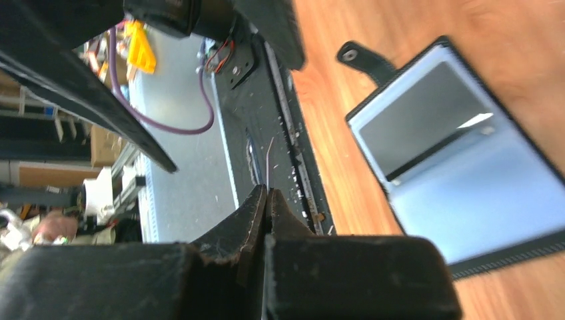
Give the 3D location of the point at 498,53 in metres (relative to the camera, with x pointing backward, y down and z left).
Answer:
(-0.188, -0.069, -0.145)

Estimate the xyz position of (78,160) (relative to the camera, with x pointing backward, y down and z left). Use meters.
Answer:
(-4.035, 0.027, 2.868)

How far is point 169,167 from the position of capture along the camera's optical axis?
0.127m

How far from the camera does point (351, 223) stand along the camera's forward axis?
10.65 inches

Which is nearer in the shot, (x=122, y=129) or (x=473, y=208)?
(x=122, y=129)

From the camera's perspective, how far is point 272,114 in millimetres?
360

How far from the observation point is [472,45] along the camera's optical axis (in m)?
0.199

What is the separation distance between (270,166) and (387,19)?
204 mm

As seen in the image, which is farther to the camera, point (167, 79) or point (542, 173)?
point (167, 79)

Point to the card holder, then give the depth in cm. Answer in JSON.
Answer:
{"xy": [460, 160], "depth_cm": 19.6}

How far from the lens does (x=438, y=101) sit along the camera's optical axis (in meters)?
0.207

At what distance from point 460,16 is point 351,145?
129 millimetres

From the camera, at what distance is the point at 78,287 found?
0.031 meters

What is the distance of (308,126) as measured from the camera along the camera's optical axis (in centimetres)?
31.5

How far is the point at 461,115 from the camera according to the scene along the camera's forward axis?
19.6 cm

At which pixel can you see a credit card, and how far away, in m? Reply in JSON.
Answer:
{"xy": [267, 160], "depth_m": 0.364}

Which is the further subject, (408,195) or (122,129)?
(408,195)

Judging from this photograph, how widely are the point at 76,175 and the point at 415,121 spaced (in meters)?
4.318

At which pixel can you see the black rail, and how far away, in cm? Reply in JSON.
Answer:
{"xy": [266, 99], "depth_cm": 37.1}

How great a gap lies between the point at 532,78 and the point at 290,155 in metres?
0.221
